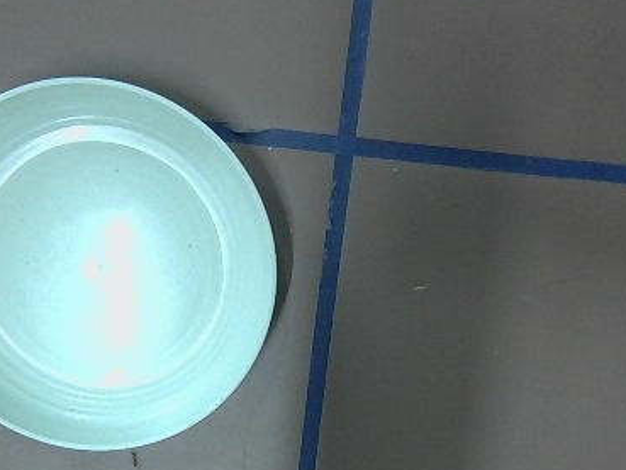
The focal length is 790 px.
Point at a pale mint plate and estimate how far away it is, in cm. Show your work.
Position in the image: (89, 255)
Opposite edges: (89, 78), (89, 448)
Apparent size = 448 − 78 = 370 px
True size ≈ 19.8 cm
Depth = focal length × true size ÷ apparent size = 790 × 19.8 ÷ 370 = 42.3 cm
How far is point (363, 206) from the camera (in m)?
0.44
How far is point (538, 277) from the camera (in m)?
0.45
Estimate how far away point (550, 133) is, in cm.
42.8
